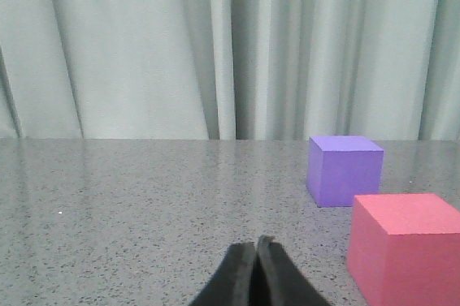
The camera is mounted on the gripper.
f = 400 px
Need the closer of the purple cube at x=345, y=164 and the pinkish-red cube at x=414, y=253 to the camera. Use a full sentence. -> Weighing the purple cube at x=345, y=164 against the pinkish-red cube at x=414, y=253 for camera distance, the nearer is the pinkish-red cube.
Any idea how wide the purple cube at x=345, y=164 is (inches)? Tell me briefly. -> The width of the purple cube at x=345, y=164 is 3.0 inches.
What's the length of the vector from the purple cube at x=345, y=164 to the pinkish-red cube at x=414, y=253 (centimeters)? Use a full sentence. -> The real-world distance between the purple cube at x=345, y=164 and the pinkish-red cube at x=414, y=253 is approximately 16.7 centimeters.
